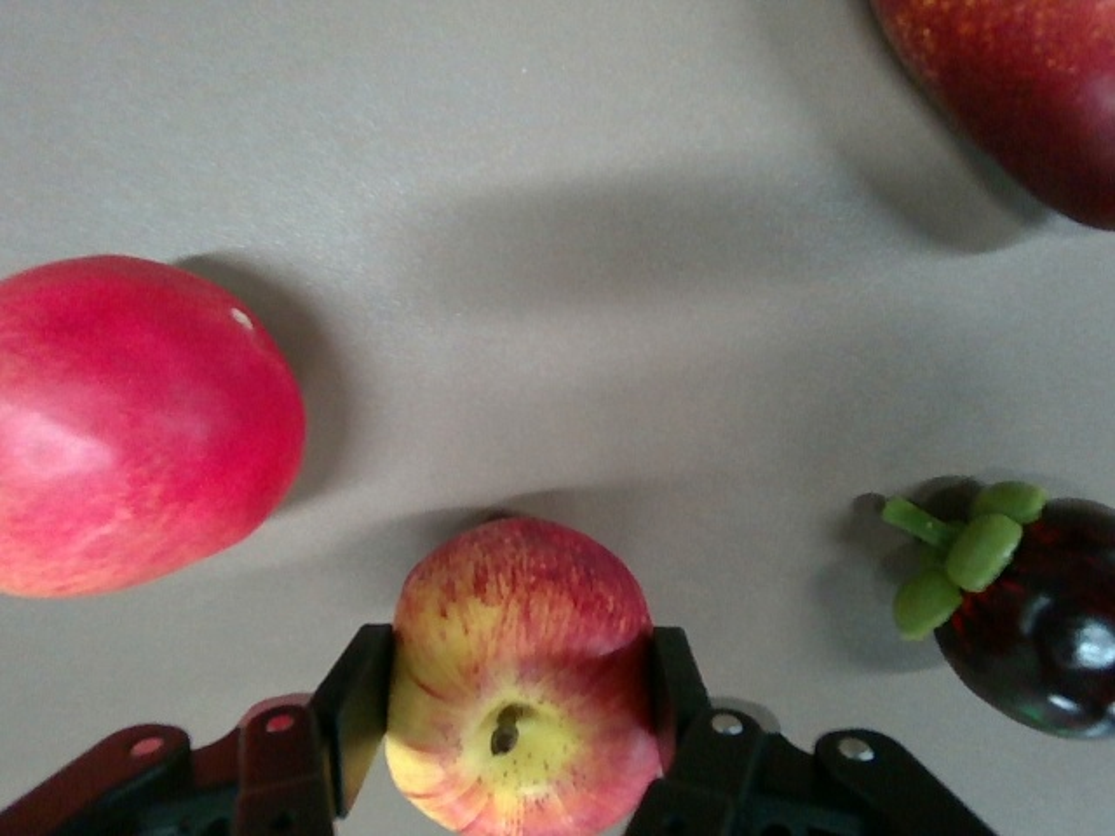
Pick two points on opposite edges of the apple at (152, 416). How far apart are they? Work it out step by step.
Real size ~ 6.9 cm
Endpoints: (152, 262), (152, 579)
Size in pixels = 579 - 262 = 317 px
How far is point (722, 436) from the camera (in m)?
0.198
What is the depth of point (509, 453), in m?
0.197
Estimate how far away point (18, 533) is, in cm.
12.8
